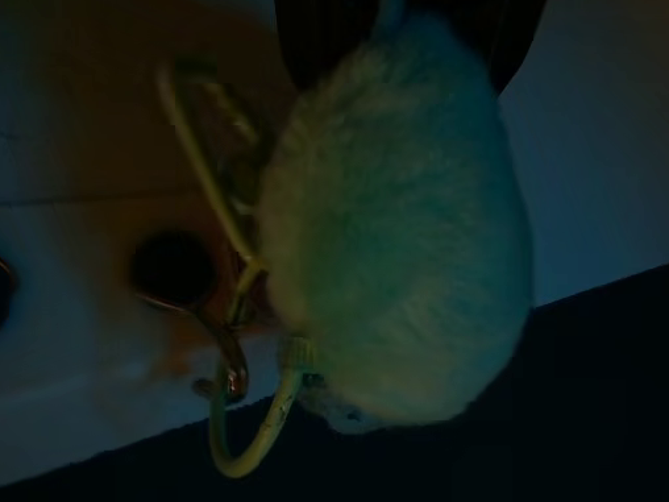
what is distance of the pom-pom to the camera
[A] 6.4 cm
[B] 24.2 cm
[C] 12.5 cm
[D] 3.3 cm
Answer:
A
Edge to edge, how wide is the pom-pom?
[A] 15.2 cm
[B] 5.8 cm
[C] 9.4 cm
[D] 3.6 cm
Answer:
D
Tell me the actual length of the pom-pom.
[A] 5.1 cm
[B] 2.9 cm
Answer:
A
